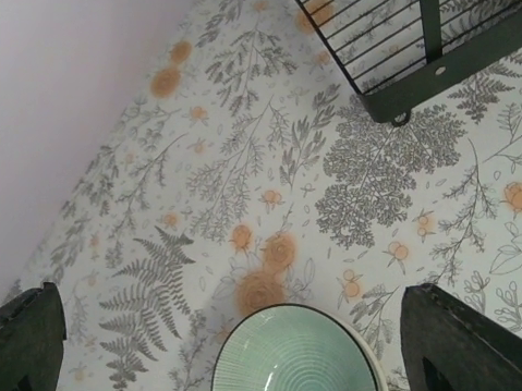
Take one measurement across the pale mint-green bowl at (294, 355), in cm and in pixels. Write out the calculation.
Real size ≈ 10.1 cm
Edge pixels: (219, 353), (372, 353)
Size in the image = 372 - 219 = 153 px
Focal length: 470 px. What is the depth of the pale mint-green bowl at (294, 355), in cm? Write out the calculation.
Distance from the camera = focal length * real size / size in the image = 470 * 10.1 / 153 = 31.0 cm
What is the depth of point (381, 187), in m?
0.385
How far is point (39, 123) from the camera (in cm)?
48.1
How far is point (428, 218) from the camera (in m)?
0.360
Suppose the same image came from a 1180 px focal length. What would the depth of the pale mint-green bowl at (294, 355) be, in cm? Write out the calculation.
Distance from the camera = focal length * real size / size in the image = 1180 * 10.1 / 153 = 77.9 cm
